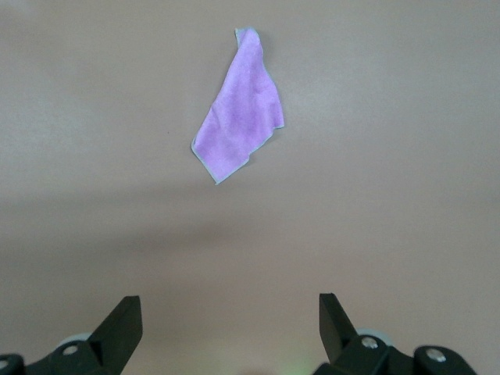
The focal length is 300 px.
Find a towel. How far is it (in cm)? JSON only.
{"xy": [245, 113], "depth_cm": 59.1}
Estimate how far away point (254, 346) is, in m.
0.679
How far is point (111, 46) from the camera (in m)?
0.575
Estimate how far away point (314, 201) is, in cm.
62.5
